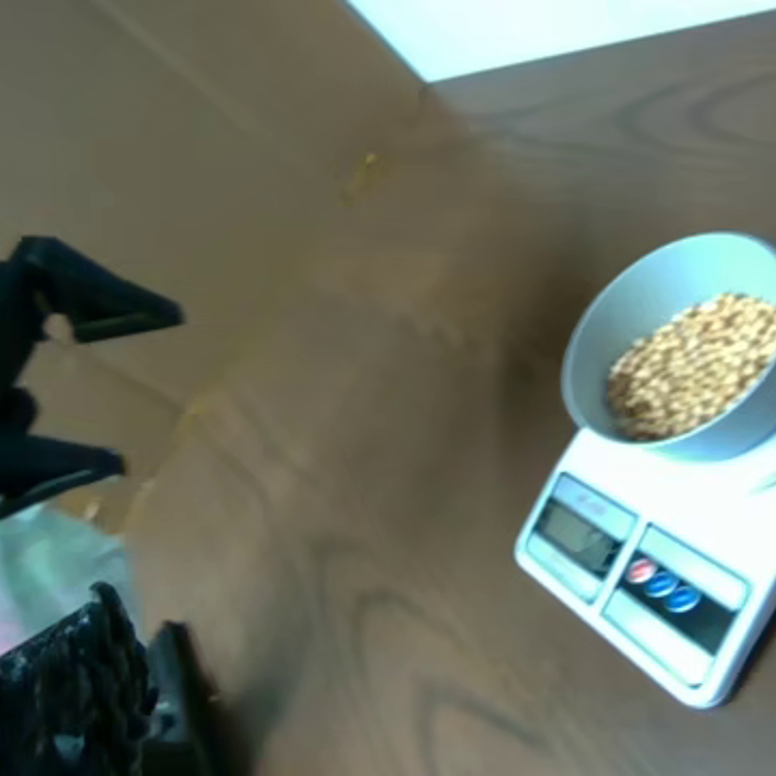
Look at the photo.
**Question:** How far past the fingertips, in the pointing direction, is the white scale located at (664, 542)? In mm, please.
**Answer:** 219 mm

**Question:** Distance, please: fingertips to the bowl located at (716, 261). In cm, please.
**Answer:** 31.0 cm

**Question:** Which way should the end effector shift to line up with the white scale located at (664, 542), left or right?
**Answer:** right

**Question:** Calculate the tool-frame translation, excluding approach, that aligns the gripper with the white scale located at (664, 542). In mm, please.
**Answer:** 101 mm right, 149 mm down

